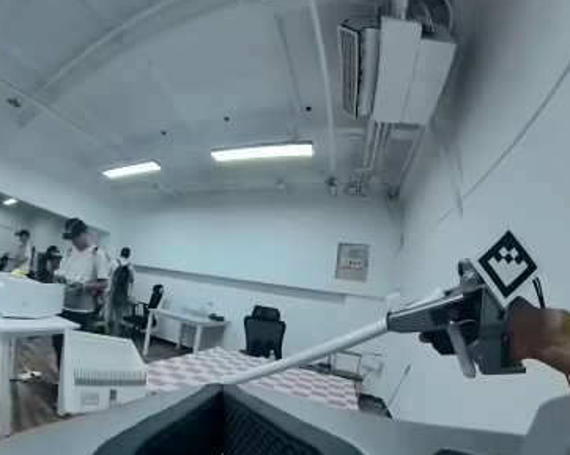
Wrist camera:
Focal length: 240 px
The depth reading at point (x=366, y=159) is 3.12 metres.
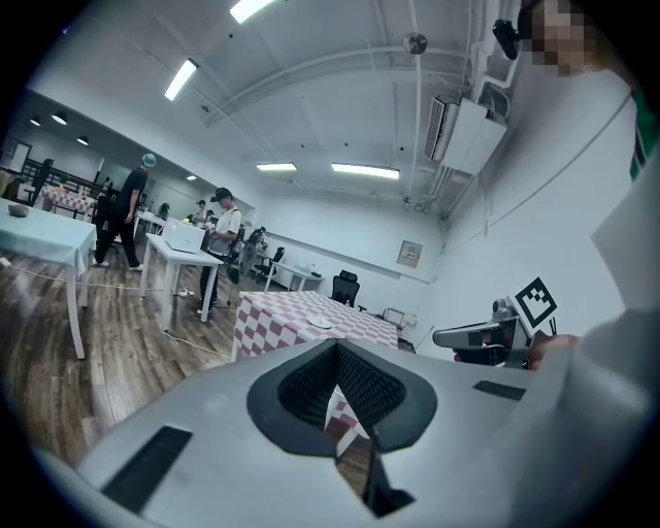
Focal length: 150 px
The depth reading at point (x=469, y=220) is 1.93 metres.
